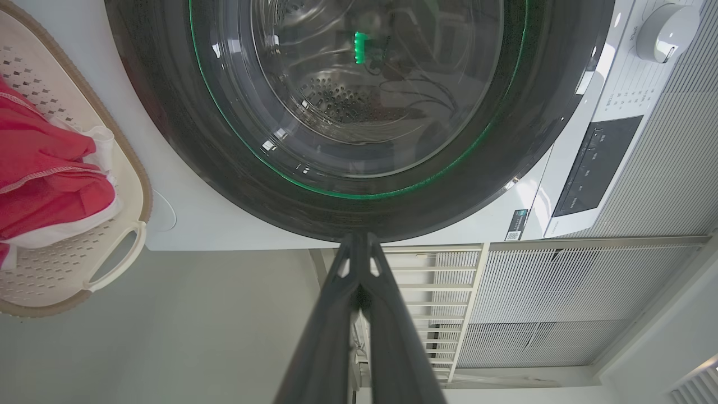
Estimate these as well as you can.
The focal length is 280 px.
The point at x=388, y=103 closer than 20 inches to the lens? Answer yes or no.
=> Yes
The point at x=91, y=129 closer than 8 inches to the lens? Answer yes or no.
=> No
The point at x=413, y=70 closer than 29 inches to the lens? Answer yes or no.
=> Yes
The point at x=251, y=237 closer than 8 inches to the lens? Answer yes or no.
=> No
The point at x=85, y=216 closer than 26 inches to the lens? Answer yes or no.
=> Yes
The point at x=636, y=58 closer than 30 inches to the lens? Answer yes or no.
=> Yes
